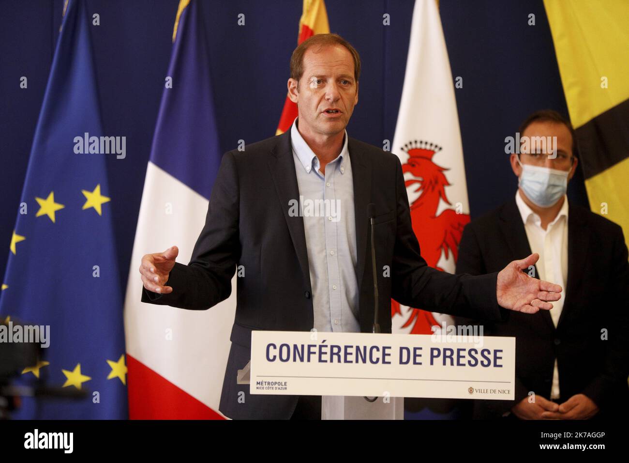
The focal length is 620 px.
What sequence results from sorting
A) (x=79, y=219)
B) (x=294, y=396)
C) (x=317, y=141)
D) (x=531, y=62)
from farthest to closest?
(x=531, y=62) > (x=79, y=219) > (x=317, y=141) > (x=294, y=396)

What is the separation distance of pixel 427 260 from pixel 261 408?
5.35ft

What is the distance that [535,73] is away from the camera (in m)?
3.72

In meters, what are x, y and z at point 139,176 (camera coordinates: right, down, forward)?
(-1.01, -0.32, 3.58)

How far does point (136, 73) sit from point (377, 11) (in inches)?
57.4

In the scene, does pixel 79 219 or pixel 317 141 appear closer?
pixel 317 141

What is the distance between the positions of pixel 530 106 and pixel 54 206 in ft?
9.02

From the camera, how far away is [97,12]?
11.7 ft

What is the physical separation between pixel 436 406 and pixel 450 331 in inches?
17.2

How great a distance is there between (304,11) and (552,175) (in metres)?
1.57

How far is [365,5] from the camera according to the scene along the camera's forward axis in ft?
12.0

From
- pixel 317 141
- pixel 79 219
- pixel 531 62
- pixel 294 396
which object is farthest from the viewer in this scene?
pixel 531 62

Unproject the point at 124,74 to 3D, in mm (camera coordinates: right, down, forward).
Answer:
(-1101, -905, 3576)

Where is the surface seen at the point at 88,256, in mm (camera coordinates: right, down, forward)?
(-1147, 129, 3143)

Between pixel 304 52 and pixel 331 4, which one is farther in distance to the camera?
pixel 331 4

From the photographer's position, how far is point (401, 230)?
7.09ft

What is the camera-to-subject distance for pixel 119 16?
3.58 m

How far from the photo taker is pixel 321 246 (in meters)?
1.98

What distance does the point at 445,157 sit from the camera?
3363 millimetres

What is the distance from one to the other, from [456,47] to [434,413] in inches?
83.1

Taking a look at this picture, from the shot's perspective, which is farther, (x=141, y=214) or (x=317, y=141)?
(x=141, y=214)

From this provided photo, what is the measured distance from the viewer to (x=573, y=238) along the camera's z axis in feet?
9.86

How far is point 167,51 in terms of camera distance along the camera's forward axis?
3.61 m
